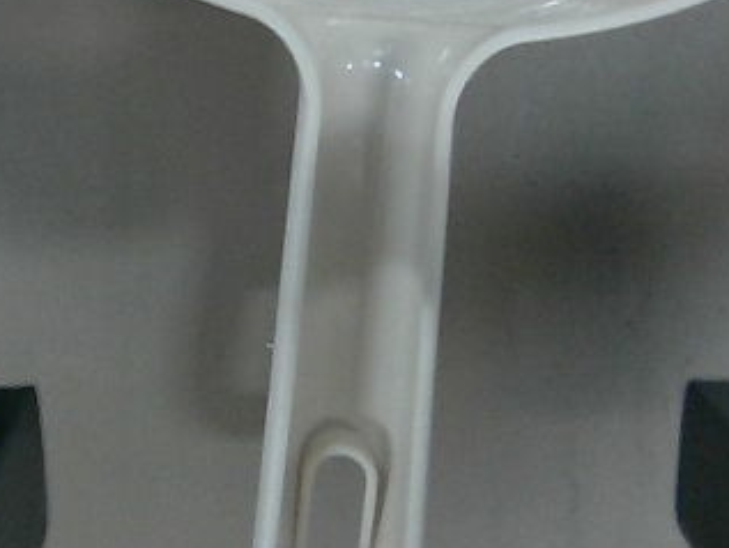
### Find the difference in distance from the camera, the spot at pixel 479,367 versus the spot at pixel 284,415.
6.1 centimetres

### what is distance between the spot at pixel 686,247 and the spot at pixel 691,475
14.6 centimetres

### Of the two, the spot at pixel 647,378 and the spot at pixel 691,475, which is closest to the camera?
the spot at pixel 691,475

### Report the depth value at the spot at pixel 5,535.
12.5 centimetres

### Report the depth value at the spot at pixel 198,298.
27.6 centimetres

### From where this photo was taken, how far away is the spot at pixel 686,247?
28.7 centimetres

